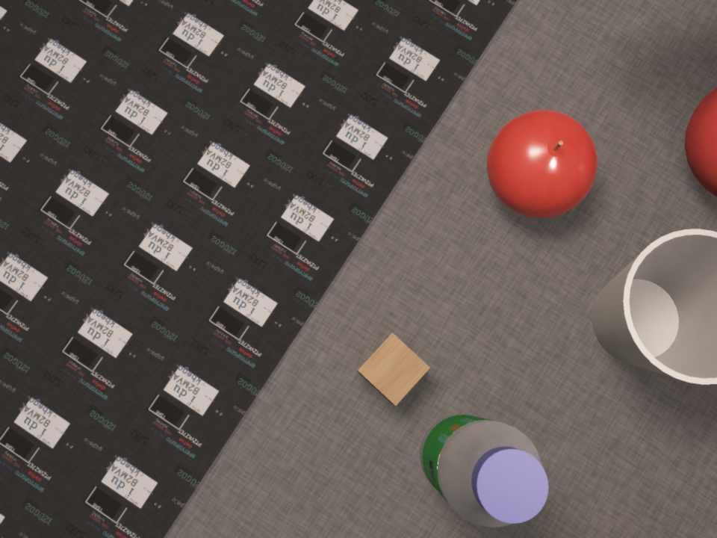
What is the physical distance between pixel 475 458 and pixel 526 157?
17.5 centimetres

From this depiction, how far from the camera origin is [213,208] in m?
1.20

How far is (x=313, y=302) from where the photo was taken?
3.862 feet

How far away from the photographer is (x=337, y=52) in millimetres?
1246

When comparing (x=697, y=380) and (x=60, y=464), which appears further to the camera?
(x=60, y=464)

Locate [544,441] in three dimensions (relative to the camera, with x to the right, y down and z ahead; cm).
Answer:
(11.2, 10.4, 43.8)

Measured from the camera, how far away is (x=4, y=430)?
1.13m

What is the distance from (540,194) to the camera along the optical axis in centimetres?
41.1

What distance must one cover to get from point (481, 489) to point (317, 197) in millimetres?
934

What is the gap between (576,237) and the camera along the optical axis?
1.505 ft

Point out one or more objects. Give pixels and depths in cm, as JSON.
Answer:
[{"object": "cube", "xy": [393, 369], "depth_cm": 41.4}]

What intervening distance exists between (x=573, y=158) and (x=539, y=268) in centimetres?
7.9

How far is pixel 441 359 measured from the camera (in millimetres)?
444

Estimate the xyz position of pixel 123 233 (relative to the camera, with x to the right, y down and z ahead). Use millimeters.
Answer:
(-384, -58, 1187)

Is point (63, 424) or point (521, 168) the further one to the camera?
point (63, 424)

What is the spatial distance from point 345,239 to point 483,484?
2.973 ft

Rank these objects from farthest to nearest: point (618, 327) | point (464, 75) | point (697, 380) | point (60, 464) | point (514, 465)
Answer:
point (464, 75) > point (60, 464) > point (618, 327) > point (697, 380) > point (514, 465)

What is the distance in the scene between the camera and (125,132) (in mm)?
1214
